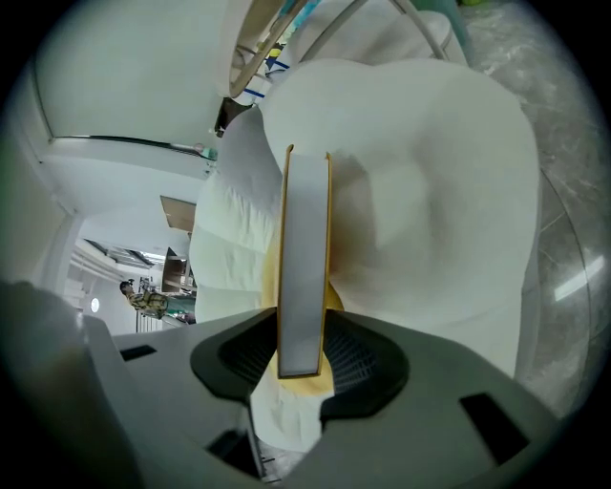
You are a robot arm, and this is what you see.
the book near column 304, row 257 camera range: 3.8 inches
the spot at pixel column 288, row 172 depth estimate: 3.9 inches
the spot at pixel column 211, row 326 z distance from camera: 2.5 inches
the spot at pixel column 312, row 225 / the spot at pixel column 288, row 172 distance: 1.7 inches
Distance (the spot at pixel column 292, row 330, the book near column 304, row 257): 2.1 inches
